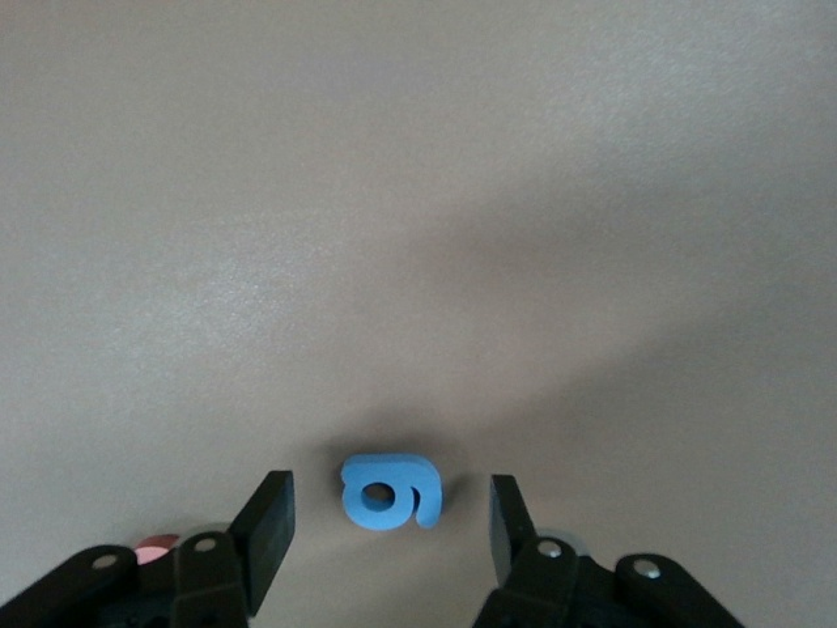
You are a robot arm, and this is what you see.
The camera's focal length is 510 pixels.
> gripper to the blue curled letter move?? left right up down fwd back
Right: 0.5 cm; up: 1.3 cm; forward: 0.2 cm
